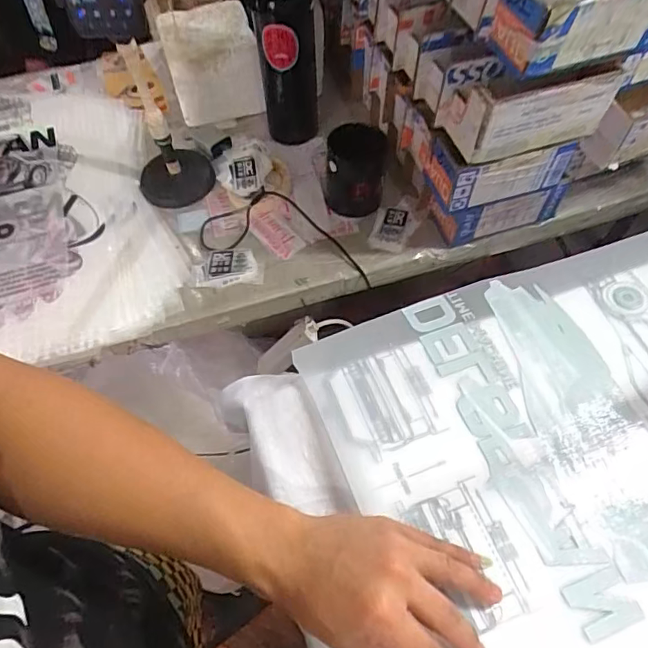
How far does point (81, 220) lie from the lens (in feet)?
2.351

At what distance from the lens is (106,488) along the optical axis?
0.310 m

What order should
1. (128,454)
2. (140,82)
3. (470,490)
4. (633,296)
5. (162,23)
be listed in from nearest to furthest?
(128,454)
(470,490)
(633,296)
(140,82)
(162,23)

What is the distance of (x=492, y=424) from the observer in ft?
1.403

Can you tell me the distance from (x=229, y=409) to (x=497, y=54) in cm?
43.9

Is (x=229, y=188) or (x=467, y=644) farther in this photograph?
(x=229, y=188)

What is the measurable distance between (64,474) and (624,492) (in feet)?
1.308

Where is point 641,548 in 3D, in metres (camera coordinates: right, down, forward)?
(0.234, 0.165, 0.379)

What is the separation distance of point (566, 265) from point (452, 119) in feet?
0.643

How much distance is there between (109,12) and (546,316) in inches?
20.97

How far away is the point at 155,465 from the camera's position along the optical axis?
12.85 inches

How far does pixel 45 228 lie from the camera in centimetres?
70.7

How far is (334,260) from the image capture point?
2.220 feet

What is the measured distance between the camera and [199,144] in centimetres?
81.4

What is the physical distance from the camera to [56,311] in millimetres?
639

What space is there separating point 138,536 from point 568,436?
13.06 inches

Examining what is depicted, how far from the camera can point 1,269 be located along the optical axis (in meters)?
0.668

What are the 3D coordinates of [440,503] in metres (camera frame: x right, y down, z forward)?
(0.090, 0.140, 0.398)

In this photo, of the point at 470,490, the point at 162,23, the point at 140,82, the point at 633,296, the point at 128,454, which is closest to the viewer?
the point at 128,454

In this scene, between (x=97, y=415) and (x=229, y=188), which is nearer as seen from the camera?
(x=97, y=415)

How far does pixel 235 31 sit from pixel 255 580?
0.744 metres

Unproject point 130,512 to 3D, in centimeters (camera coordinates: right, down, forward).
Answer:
(-11.8, 11.5, 31.4)

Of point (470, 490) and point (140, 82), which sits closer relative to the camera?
point (470, 490)
